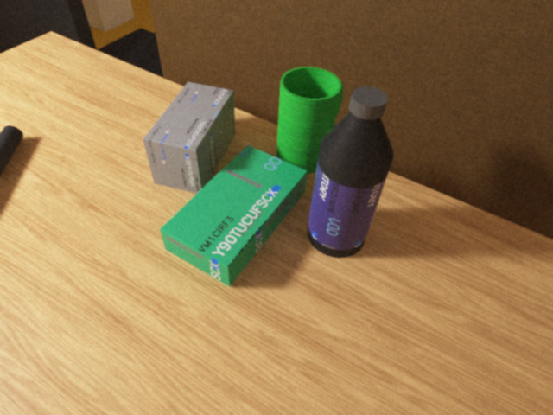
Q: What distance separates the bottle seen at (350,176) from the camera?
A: 36.4cm from the camera.
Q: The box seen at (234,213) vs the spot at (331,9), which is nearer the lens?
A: the box seen at (234,213)
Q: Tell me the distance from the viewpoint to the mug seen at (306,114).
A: Estimated at 47.4cm.
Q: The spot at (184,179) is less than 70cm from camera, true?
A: Yes.
